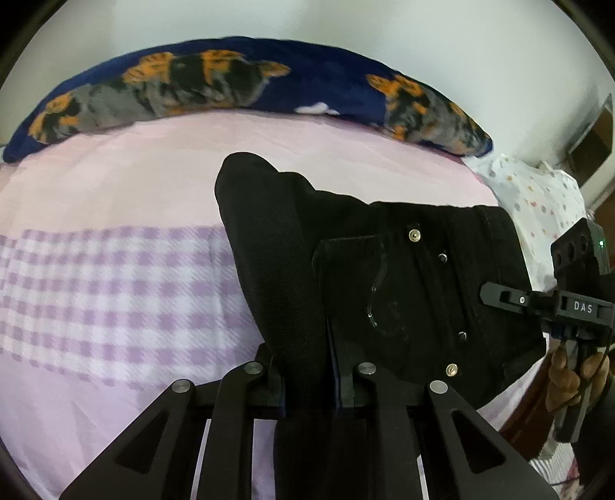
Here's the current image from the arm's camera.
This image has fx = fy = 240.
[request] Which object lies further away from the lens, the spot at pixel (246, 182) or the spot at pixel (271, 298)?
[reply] The spot at pixel (246, 182).
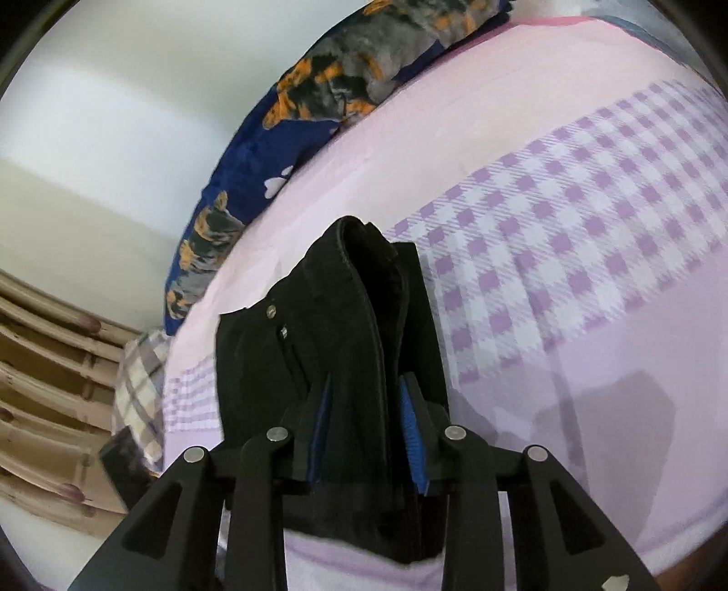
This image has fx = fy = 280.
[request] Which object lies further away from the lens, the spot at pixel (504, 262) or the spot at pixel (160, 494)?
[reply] The spot at pixel (504, 262).
